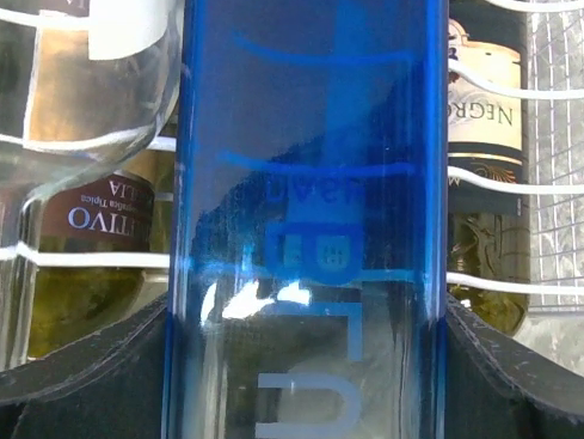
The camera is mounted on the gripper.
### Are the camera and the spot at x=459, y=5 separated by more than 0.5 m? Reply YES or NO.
NO

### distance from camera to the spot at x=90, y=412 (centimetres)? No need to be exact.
around 8 cm

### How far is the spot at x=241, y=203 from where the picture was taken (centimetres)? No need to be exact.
around 11 cm

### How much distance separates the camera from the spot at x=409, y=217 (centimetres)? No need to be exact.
around 11 cm

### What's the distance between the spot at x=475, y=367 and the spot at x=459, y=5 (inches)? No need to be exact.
around 8 in

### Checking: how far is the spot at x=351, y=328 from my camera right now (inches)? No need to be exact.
around 4 in

